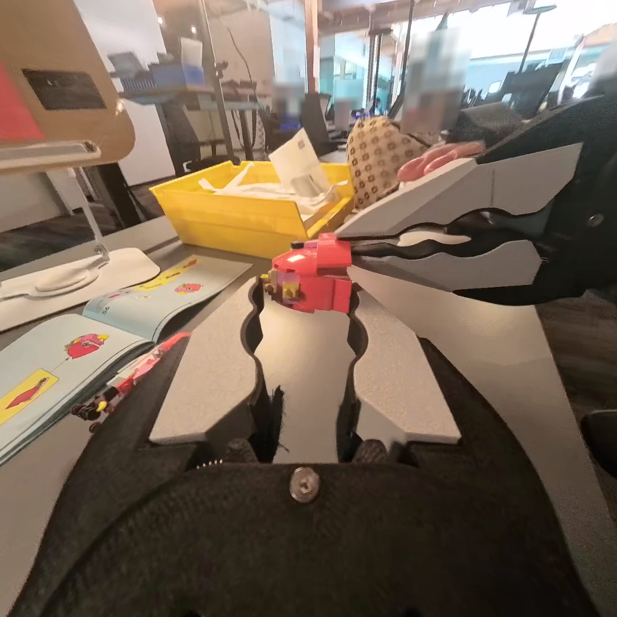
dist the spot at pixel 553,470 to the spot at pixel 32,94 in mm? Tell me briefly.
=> Straight line: 610 mm.
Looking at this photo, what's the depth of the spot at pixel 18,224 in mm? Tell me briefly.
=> 2860 mm.
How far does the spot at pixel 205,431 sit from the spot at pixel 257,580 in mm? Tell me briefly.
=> Around 31 mm, point to point.
